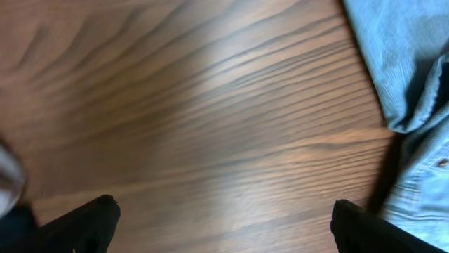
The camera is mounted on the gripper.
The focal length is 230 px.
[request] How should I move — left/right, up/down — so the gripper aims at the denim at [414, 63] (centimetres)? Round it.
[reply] Slide 16cm right and 4cm up.
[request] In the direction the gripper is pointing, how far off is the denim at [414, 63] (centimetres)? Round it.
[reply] It's 12cm.
